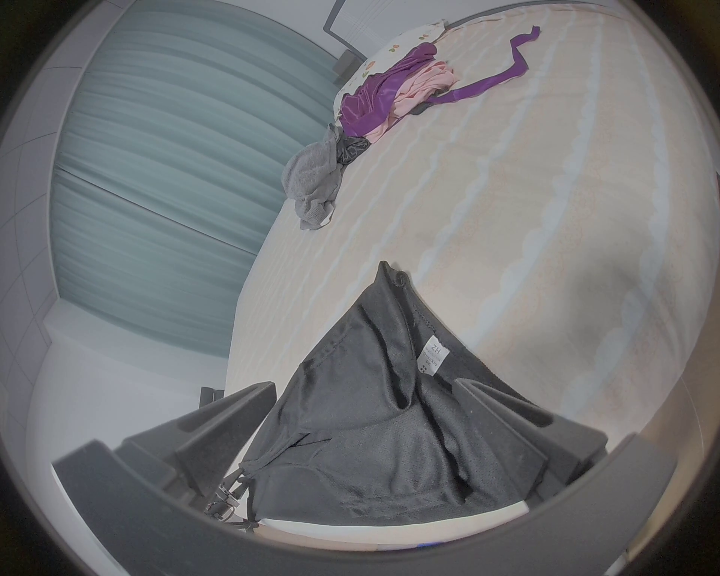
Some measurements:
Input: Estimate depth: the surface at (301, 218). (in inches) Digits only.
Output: 16
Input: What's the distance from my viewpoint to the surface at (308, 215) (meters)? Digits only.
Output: 0.38
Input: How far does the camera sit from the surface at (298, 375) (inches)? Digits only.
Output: 10
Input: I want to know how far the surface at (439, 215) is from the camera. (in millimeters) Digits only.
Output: 179
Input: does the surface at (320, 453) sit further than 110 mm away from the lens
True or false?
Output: True.
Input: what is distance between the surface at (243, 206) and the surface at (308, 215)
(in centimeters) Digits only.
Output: 134
